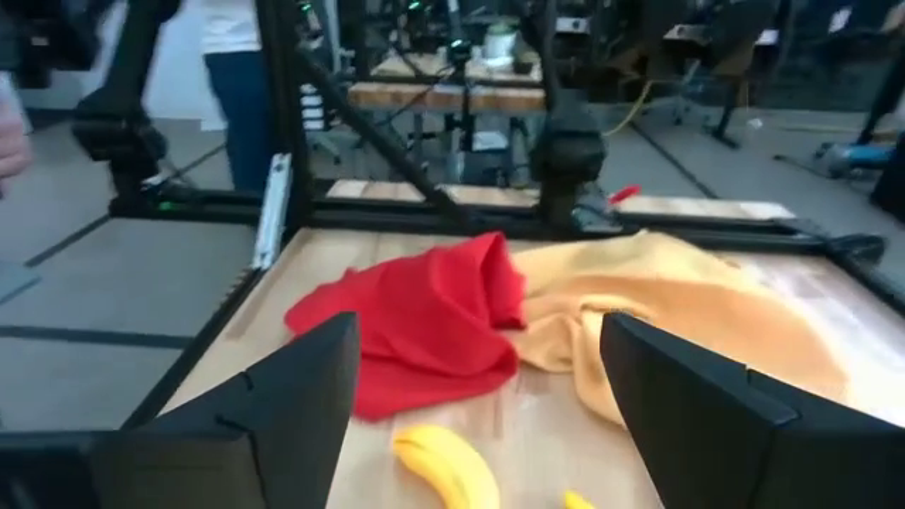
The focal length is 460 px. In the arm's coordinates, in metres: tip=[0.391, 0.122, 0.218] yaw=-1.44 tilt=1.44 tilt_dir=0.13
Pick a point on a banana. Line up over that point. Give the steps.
Banana: at (446, 464)
Going straight down, the gripper lands: below the image
Offset right in the image ≈ -0.011 m
Offset up in the image ≈ 0.117 m
Image right, in the arm's axes = (cos(yaw), sin(yaw)) = (cos(-1.44), sin(-1.44)) = (0.130, -0.991)
Image up, in the arm's axes = (-sin(yaw), cos(yaw)) = (0.991, 0.130)
Move = offset right × image right + offset up × image up = -0.011 × (0.130, -0.991) + 0.117 × (0.991, 0.130) = (0.115, 0.026) m
Goal = tip + move = (0.391, 0.122) + (0.115, 0.026) = (0.506, 0.148) m
Distance to move = √(0.115² + 0.026²) = 0.118 m
Lined up to begin with (within 0.02 m)? 0.118 ≥ 0.02, so no
